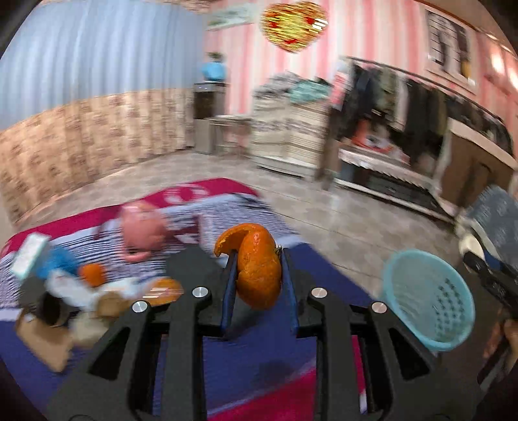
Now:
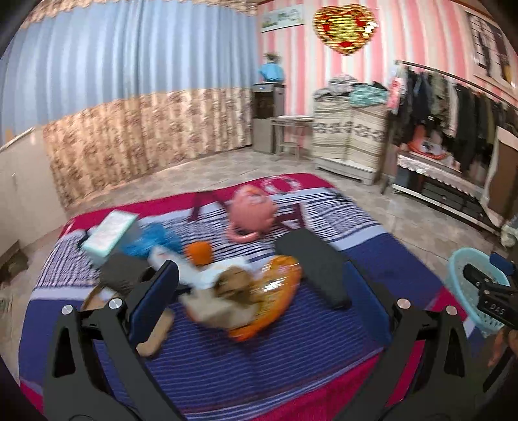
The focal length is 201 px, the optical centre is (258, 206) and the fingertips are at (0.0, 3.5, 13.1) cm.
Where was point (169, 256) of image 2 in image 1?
[65, 279]
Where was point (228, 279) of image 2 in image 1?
[100, 305]
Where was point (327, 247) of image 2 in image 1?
[214, 266]
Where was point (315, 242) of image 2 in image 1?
[203, 261]
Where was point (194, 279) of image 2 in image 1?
[85, 301]
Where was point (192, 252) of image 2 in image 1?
[86, 274]
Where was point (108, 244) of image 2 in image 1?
[26, 267]
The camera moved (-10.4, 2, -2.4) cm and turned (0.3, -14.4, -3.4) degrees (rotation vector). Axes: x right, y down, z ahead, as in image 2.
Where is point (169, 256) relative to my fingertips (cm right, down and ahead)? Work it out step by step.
Match in image 1: (65, 279)
Lens distortion: too large to triangulate
Depth: about 25.0 cm
Right of the camera: about -12.3 cm
Down from the camera: about 7.0 cm
From the fingertips = (right, down, depth) - fingertips = (-12.3, 7.0, 25.0) - (0.0, 3.5, 13.1) = (-12.3, 3.5, 11.9) cm
Between the fingers? no
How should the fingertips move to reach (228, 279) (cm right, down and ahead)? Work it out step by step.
Match in image 1: (100, 305)
Lens distortion: too large to triangulate
Depth: about 21.2 cm
Right of the camera: about -3.4 cm
Down from the camera: about 8.2 cm
From the fingertips = (right, down, depth) - fingertips = (-3.4, 8.2, 21.2) - (0.0, 3.5, 13.1) = (-3.4, 4.7, 8.1) cm
Between the fingers? no
